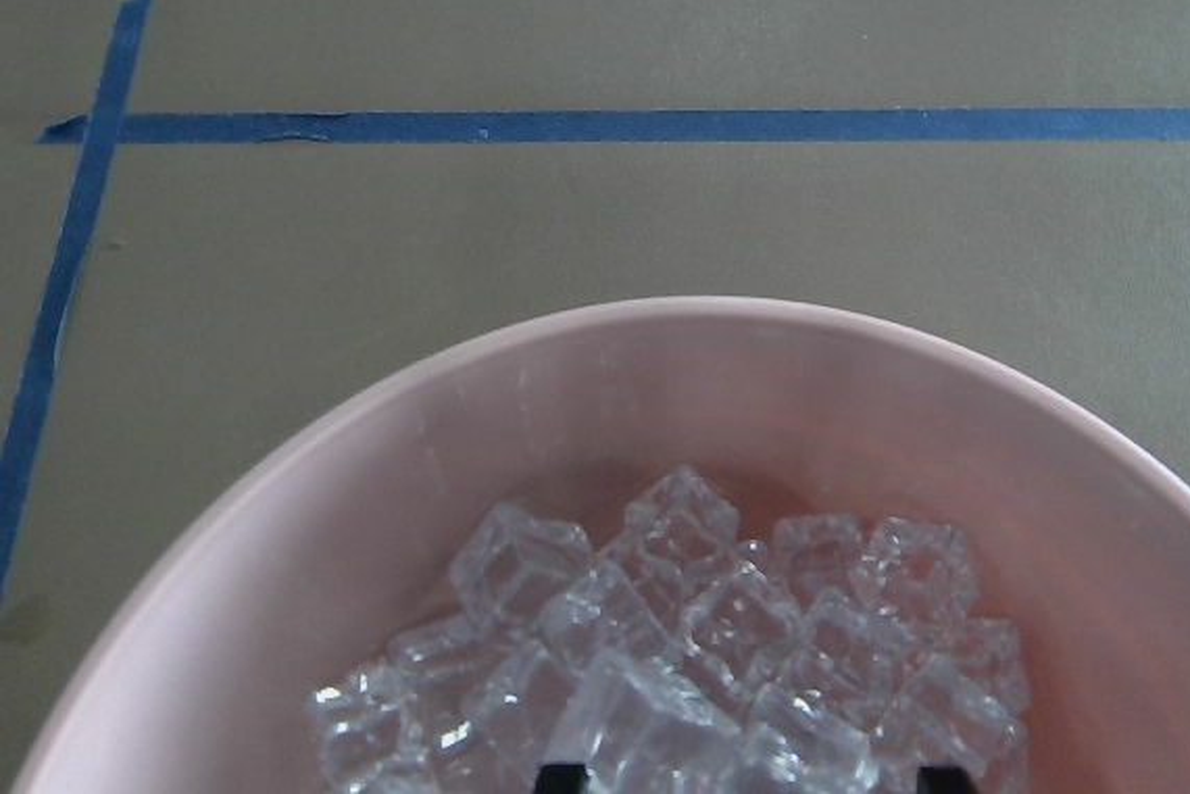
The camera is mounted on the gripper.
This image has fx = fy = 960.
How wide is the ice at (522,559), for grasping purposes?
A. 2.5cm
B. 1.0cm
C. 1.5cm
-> A.
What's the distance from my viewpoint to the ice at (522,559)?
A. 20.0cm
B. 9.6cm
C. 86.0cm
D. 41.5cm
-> A.
